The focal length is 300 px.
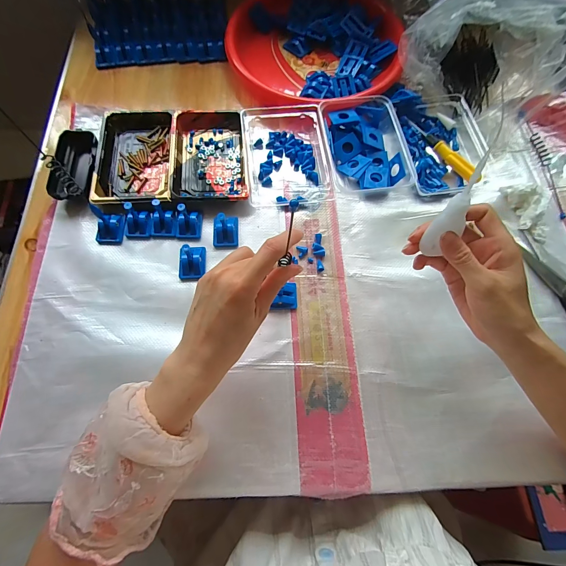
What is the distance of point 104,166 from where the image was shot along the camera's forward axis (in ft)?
1.410

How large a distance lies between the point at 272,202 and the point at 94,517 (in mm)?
388

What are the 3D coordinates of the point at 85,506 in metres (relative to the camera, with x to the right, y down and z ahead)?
(-0.164, 0.185, 0.252)

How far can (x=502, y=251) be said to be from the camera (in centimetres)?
28.6

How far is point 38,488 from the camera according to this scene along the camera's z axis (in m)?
0.314

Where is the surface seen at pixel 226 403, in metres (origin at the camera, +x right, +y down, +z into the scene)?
(-0.063, 0.134, 0.340)

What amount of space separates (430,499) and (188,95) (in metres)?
0.789

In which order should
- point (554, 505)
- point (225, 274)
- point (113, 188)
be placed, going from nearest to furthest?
point (225, 274) → point (113, 188) → point (554, 505)

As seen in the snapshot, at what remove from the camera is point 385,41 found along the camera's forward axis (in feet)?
1.722

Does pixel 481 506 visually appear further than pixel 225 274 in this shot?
Yes

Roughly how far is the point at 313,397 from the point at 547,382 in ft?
0.735

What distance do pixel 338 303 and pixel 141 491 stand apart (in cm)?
27.5

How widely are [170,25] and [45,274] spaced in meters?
0.487

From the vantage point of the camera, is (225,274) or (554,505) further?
(554,505)

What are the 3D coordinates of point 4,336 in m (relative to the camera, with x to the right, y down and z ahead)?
(-0.339, 0.065, 0.358)

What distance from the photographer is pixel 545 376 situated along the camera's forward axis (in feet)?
0.958

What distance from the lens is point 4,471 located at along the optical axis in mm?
317

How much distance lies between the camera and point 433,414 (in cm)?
35.7

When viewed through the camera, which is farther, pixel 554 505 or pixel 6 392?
pixel 554 505

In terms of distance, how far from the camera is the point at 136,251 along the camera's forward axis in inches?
15.96

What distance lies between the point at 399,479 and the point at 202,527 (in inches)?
11.77

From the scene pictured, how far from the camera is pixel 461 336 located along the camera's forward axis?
38.2 centimetres

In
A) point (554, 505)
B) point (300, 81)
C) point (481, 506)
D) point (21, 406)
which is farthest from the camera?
point (481, 506)
